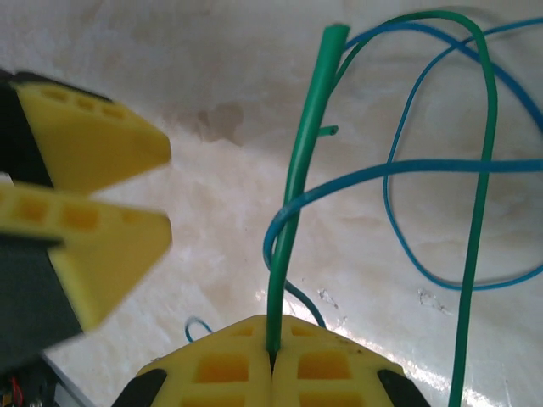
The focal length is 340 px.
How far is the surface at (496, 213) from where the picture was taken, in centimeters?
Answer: 14.1 cm
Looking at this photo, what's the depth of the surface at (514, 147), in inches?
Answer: 5.4 in
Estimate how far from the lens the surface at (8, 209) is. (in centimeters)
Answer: 8.6 cm
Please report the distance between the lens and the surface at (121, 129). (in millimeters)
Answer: 147 mm
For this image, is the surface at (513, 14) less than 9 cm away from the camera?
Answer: no
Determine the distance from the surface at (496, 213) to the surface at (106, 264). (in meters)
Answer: 0.151 m
